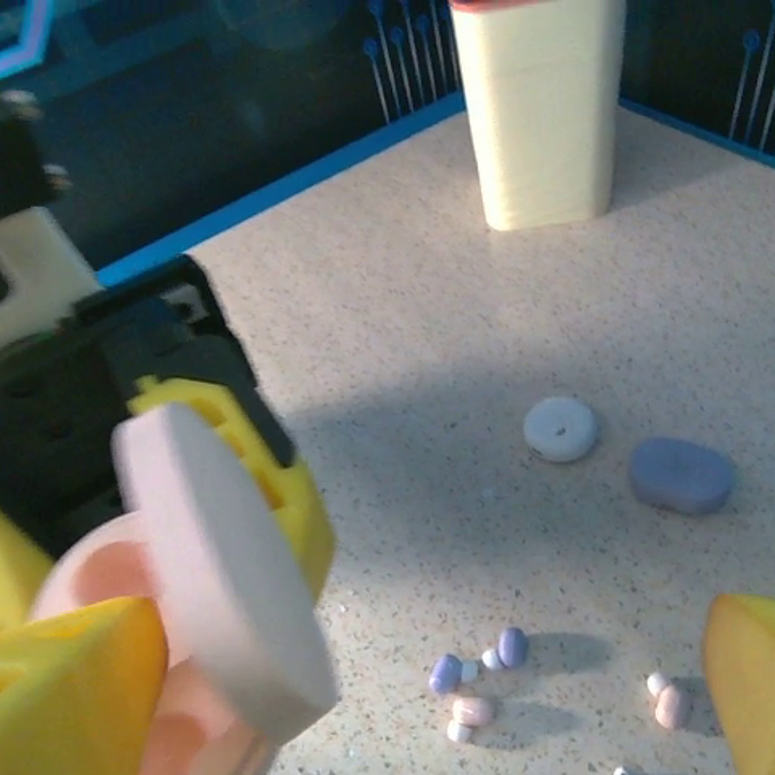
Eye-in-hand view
Which horizontal direction in the camera image points from the white disc at column 561, row 428 toward the lid at column 212, row 564: right or left? left
If a person looks straight into the lens, is the white disc at column 561, row 428 on their left side relative to the lid at column 212, row 564? yes
A crop window starts centred on the image; to bring it closer to the bluish case at column 680, row 475, should it slide right or left? right
